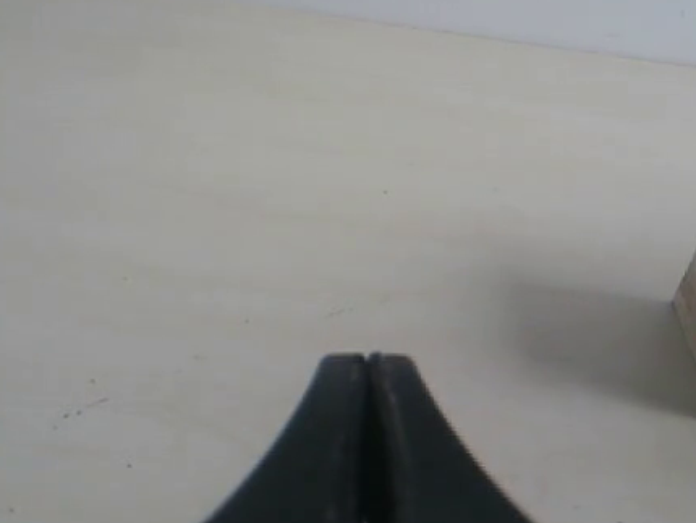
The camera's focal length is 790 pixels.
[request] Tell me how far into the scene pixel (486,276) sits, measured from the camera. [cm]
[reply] Pixel (486,276) sits about 40.9 centimetres away.
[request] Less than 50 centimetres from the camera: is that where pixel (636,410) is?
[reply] yes
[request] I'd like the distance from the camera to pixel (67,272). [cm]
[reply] I'd estimate 38.8 centimetres.
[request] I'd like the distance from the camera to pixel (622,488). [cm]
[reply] Roughly 31.7 centimetres from the viewpoint.
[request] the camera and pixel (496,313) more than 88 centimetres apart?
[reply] no
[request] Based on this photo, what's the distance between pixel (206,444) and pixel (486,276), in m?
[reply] Straight line: 0.167 metres.
